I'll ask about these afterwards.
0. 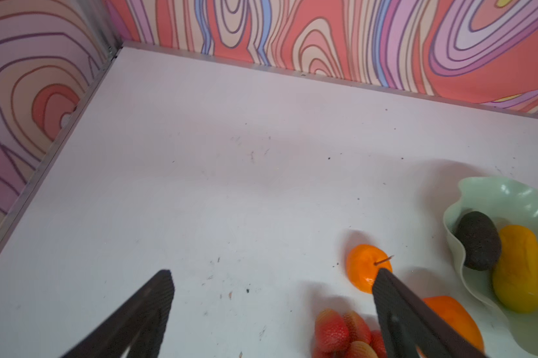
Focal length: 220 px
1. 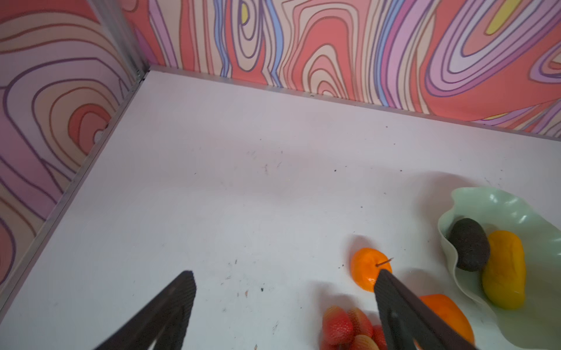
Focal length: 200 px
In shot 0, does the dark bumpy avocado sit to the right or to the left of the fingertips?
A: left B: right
B: right
